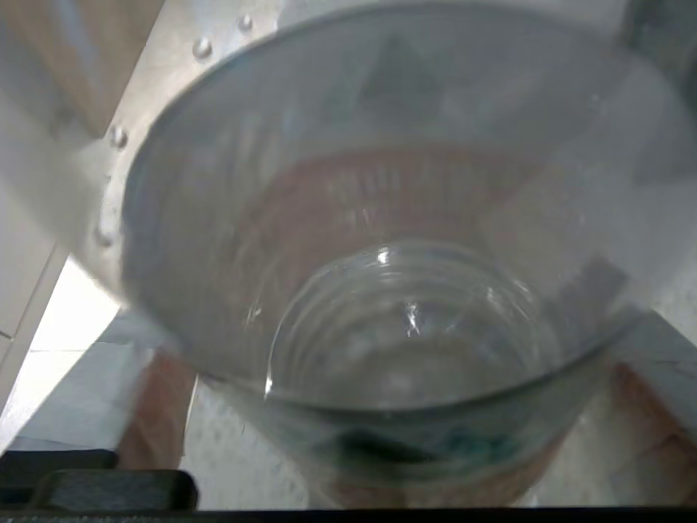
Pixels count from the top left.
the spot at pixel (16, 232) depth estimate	1.20 m
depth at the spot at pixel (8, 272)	1.16 m
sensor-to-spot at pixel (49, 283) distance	1.29 m
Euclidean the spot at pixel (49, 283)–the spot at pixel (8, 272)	0.14 m
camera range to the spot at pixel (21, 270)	1.20 m
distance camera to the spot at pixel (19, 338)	1.18 m
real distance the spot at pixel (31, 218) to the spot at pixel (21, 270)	0.15 m
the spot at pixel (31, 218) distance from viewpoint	1.25 m
